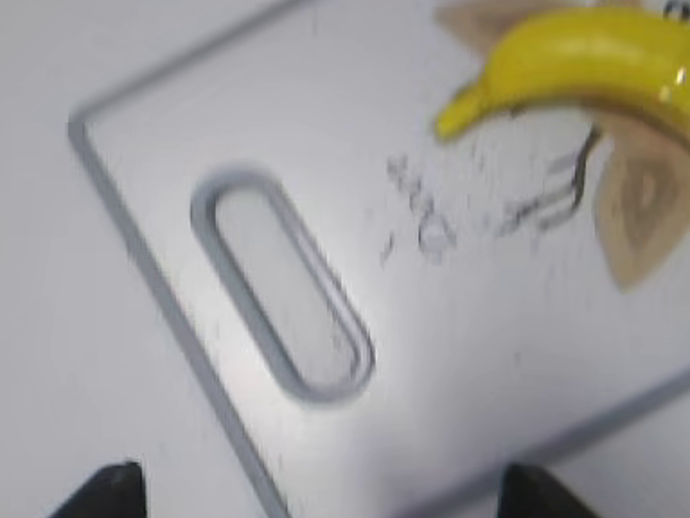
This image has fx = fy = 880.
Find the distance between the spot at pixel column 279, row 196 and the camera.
34.9 cm

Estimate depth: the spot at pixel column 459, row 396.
33.4 cm

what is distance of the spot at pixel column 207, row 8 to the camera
36.7 cm

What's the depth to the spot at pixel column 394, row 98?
35.4 cm

